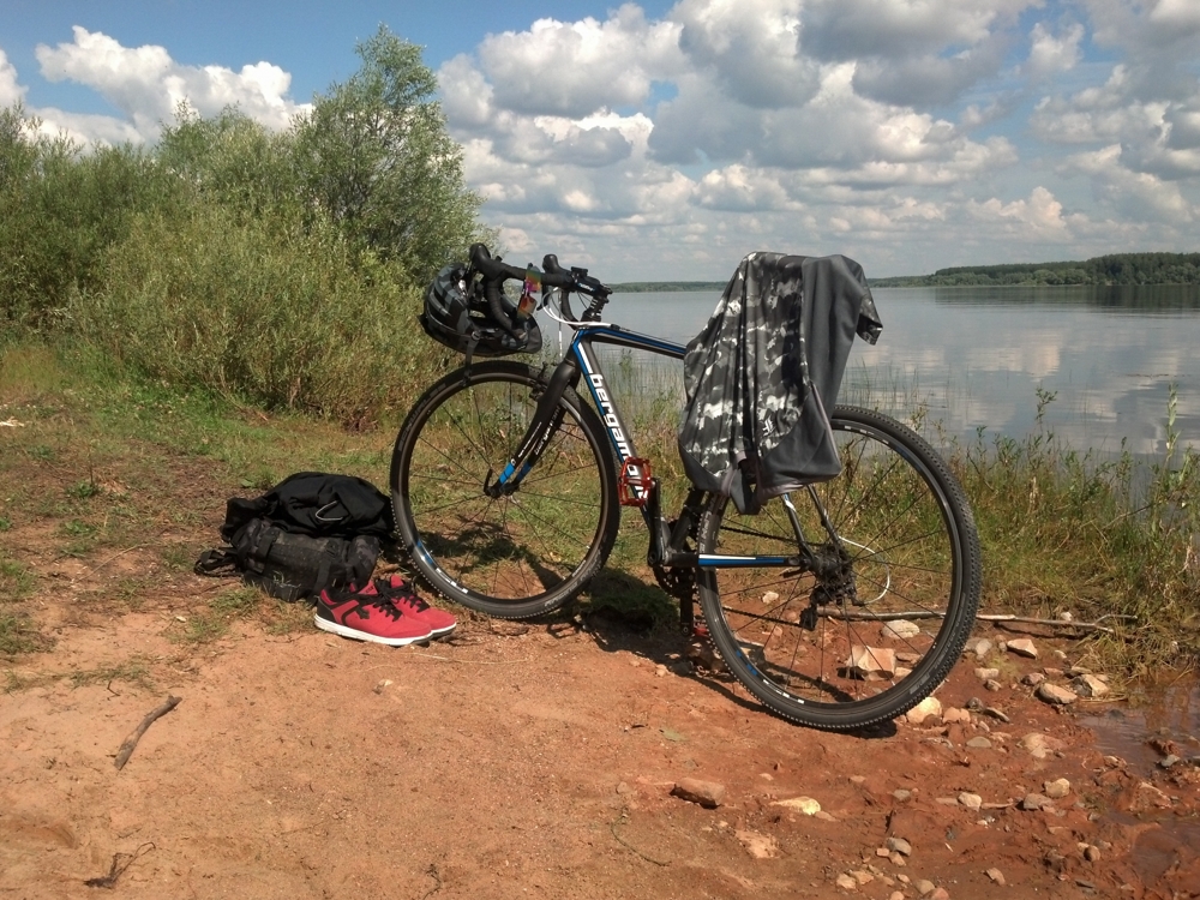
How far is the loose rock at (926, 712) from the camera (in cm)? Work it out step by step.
Edges: (906, 716), (941, 704)
True span across the line of sight ≈ 14.1 cm
Apparent span = √((941 - 906)² + (716 - 704)²) = 37 px
Focal length ≈ 1020 px
Depth = focal length × true span / apparent span = 1020 × 14.1 / 37 = 388.7 cm
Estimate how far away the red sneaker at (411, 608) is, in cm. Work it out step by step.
Edges: (387, 578), (450, 633)
True span across the line of sight ≈ 33.9 cm
Apparent span = √((450 - 387)² + (633 - 578)²) = 84 px
Depth = focal length × true span / apparent span = 1020 × 33.9 / 84 = 411.6 cm
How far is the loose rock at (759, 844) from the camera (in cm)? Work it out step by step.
Edges: (735, 836), (776, 844)
True span across the line of sight ≈ 11.6 cm
Apparent span = √((776 - 735)² + (844 - 836)²) = 42 px
Depth = focal length × true span / apparent span = 1020 × 11.6 / 42 = 281.7 cm
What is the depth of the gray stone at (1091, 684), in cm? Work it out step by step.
Edges: (1073, 679), (1109, 692)
True span across the line of sight ≈ 15.6 cm
Apparent span = √((1109 - 1073)² + (692 - 679)²) = 38 px
Depth = focal length × true span / apparent span = 1020 × 15.6 / 38 = 418.7 cm
